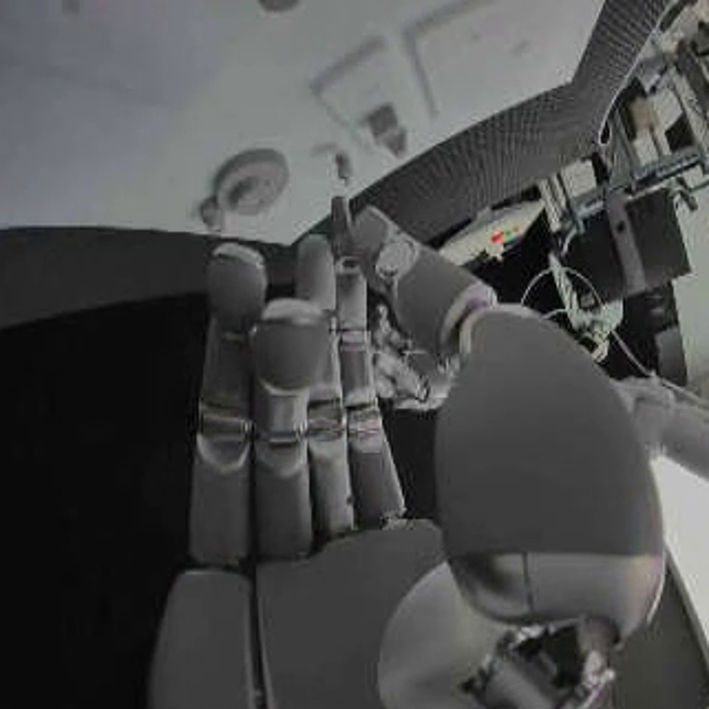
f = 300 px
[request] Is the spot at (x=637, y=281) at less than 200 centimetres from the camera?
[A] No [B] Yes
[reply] [B]
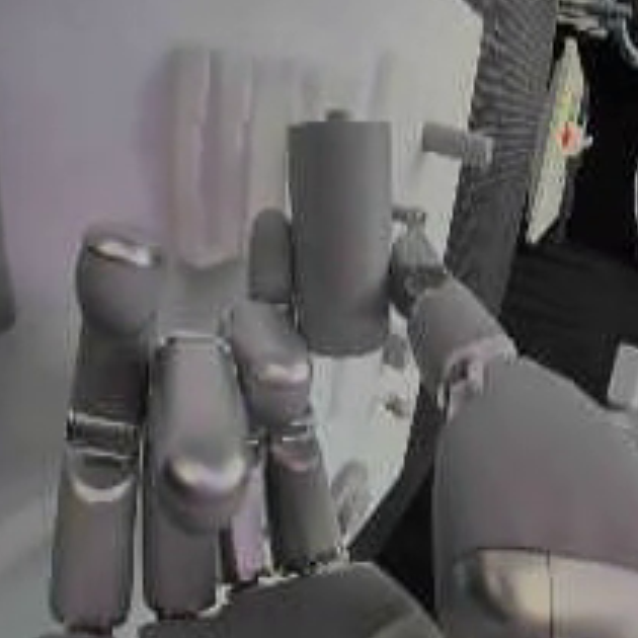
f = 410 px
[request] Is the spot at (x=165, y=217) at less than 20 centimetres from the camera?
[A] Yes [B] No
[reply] [A]
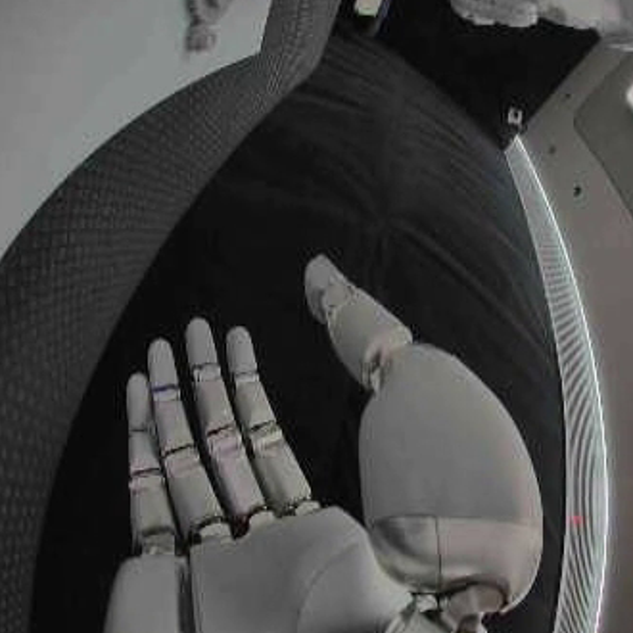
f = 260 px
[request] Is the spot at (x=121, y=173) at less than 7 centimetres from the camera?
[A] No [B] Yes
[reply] [A]
